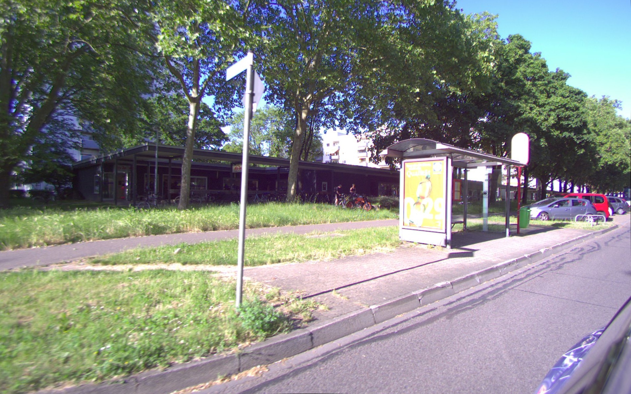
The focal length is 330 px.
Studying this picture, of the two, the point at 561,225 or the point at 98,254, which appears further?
the point at 561,225

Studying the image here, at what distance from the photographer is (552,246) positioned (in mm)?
9177

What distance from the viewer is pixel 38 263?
582 centimetres

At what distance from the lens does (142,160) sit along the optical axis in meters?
24.2

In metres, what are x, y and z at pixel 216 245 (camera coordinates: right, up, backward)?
(-2.05, -1.08, -7.02)

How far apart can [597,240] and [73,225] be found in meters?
16.8

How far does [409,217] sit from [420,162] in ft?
4.89

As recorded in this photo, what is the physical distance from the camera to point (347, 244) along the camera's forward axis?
772 cm

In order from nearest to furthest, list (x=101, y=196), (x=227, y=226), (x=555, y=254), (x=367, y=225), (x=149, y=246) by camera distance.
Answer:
(x=149, y=246) → (x=555, y=254) → (x=227, y=226) → (x=367, y=225) → (x=101, y=196)

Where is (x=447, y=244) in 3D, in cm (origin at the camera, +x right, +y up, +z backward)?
(354, -129, -849)

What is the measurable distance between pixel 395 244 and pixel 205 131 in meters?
48.0

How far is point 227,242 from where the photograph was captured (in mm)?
7441

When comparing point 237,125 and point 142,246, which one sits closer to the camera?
point 142,246

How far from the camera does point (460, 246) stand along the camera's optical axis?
27.2ft

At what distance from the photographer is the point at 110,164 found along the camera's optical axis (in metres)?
28.2

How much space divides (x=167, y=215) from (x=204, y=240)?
9.65 feet

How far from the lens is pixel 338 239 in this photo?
27.5 feet

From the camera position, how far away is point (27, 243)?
287 inches

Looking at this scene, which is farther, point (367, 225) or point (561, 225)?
point (561, 225)

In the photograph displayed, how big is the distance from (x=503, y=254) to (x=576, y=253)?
3237 mm

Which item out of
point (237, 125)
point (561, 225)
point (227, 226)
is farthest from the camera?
point (237, 125)

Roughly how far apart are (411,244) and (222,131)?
162ft

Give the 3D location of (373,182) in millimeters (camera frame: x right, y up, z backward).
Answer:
(7356, 1262, -38836)
